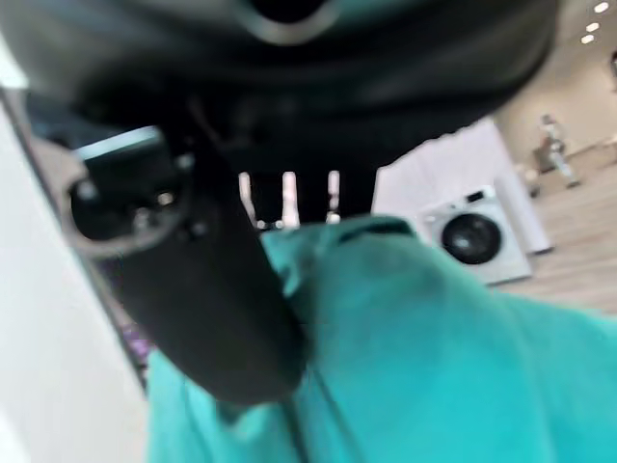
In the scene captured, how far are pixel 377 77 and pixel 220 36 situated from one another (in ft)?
0.085

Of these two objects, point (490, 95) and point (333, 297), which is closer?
point (490, 95)

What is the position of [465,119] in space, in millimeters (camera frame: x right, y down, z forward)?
(33, -26, 62)

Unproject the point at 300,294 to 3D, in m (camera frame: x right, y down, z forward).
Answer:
(-0.002, 0.016, 0.090)

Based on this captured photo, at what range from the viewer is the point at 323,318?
0.287 ft

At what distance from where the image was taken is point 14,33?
0.043m

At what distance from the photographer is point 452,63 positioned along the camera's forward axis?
0.161ft

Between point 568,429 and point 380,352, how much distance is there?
5.0cm

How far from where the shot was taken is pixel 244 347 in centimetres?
6.7

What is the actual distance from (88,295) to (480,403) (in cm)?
32.6

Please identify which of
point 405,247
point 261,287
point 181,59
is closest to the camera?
point 181,59

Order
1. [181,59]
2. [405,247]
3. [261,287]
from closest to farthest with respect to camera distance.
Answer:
1. [181,59]
2. [261,287]
3. [405,247]

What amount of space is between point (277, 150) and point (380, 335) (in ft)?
0.193

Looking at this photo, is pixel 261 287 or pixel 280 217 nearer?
pixel 261 287

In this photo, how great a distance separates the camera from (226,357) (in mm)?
66

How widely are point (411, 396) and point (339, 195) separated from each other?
0.255ft

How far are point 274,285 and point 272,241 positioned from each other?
3.9 cm

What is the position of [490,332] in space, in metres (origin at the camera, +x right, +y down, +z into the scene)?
(0.053, 0.027, 0.085)

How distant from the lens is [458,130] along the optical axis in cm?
6.5

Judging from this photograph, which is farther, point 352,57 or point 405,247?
point 405,247

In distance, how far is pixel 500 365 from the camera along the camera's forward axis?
8.0cm

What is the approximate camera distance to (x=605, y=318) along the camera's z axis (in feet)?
0.298

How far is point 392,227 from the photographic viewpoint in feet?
0.342
